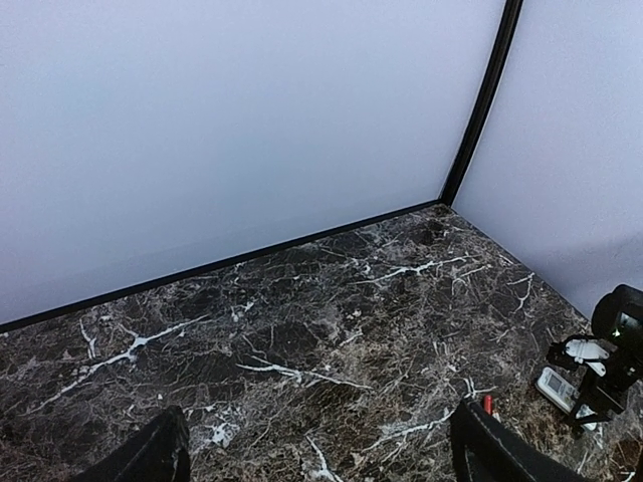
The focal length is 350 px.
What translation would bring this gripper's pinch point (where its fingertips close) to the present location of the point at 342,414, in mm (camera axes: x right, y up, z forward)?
(32, -148, 279)

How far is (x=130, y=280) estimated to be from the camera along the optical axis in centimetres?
47.7

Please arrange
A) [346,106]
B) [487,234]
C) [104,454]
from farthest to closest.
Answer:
[487,234]
[346,106]
[104,454]

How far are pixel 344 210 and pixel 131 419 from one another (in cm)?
52.7

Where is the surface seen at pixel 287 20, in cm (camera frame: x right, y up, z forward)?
(-3.3, 28.8, 38.2)

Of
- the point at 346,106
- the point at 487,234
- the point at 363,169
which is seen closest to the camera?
the point at 346,106

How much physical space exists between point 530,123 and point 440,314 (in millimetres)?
509

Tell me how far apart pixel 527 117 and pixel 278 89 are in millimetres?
590

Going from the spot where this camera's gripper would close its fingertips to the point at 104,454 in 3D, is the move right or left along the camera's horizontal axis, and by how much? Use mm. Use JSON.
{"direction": "left", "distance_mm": 224}

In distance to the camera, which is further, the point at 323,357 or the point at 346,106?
the point at 346,106

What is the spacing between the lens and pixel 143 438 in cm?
7.0

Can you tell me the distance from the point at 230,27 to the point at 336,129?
0.819ft

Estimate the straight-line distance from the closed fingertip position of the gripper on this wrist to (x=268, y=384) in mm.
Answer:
322

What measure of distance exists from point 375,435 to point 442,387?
12.4cm

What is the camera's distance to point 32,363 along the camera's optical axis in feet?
1.056

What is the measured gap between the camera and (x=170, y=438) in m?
0.078

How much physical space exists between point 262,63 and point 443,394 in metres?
0.496

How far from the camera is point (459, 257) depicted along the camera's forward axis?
66.4cm

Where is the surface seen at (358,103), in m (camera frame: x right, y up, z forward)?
(0.075, 0.231, 0.539)

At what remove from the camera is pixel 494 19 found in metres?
0.591

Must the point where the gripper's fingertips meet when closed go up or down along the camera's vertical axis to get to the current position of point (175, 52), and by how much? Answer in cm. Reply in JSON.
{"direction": "up", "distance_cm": 27.2}

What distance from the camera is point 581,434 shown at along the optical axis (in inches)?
14.02

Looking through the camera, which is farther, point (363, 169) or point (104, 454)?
point (363, 169)

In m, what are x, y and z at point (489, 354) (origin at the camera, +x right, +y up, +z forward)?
(0.276, -0.175, 0.470)

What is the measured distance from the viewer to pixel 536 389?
423 millimetres

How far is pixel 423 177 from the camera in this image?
78.9 centimetres
